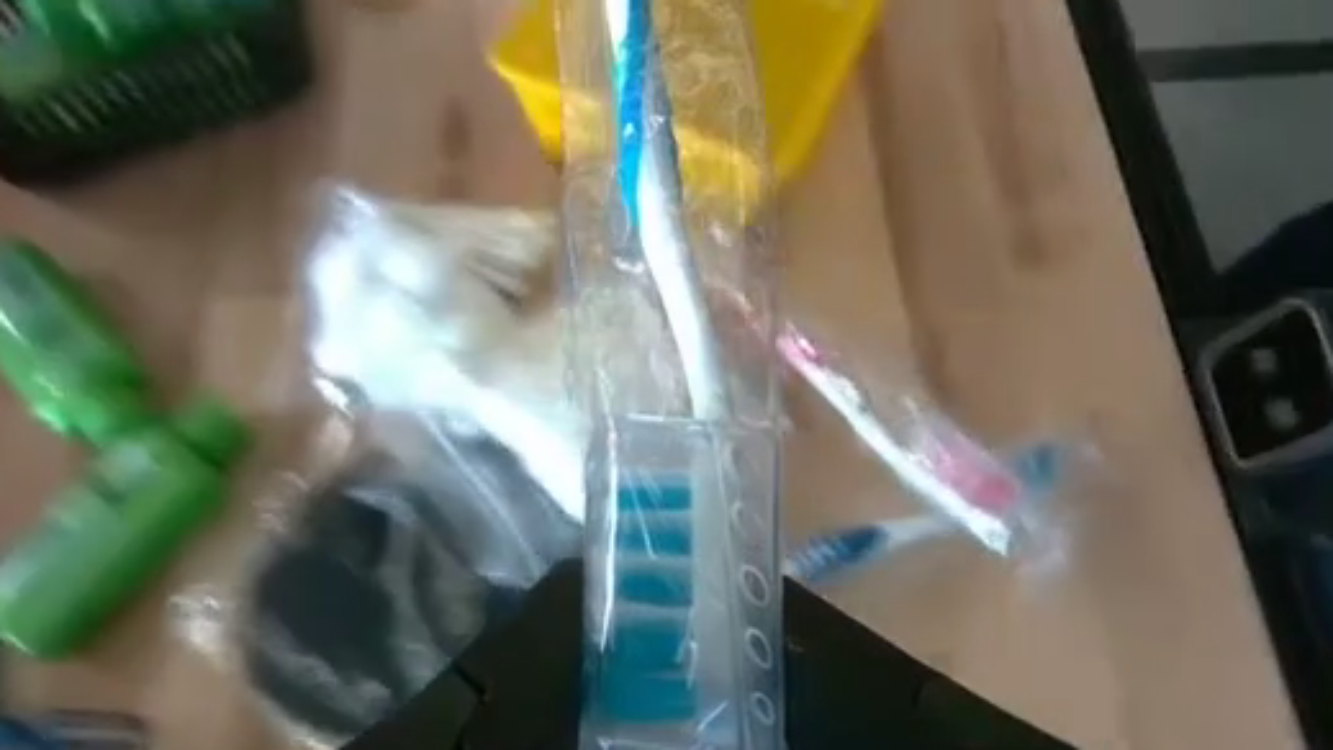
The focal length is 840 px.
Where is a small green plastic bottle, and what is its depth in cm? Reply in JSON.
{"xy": [47, 594], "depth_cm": 26.4}
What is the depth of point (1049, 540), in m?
0.279
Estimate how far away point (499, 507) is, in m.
0.271
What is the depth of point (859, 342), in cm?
30.9
